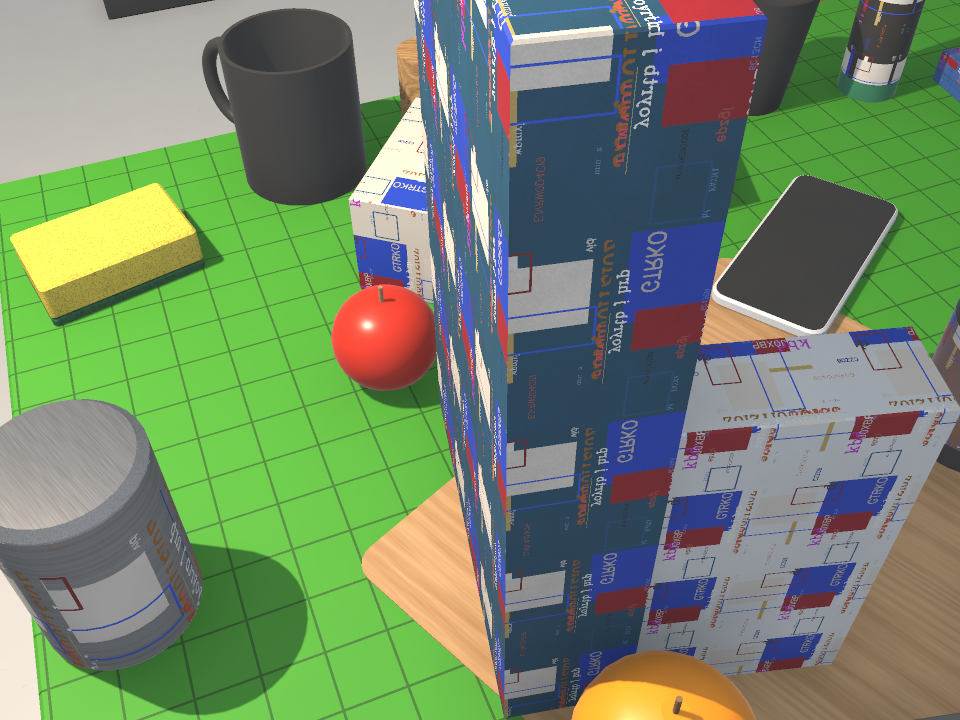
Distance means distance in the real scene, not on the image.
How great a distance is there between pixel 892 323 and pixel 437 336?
0.948 feet

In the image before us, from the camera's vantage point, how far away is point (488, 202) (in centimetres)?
26.5

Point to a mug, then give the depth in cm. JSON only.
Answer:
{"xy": [291, 109], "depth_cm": 63.9}

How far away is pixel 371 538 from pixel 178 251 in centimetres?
24.5

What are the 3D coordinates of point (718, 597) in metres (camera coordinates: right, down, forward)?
(0.095, 0.094, 0.394)

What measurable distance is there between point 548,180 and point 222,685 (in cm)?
31.7

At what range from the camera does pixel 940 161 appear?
72.0 centimetres

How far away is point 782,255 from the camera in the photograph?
25.02 inches

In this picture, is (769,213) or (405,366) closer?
(405,366)

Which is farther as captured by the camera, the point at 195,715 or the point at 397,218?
the point at 397,218

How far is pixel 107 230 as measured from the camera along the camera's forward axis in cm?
62.7

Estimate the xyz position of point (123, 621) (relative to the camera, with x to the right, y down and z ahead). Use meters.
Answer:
(-0.153, 0.113, 0.426)

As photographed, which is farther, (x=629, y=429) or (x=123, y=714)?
(x=123, y=714)

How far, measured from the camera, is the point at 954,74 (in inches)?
30.39

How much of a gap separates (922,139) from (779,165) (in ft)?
0.39

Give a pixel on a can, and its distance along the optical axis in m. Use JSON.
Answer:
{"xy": [94, 534], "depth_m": 0.384}

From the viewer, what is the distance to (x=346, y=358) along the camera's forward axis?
0.54 metres

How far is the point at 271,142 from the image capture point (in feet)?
2.16

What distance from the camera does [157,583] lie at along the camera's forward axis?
429 millimetres
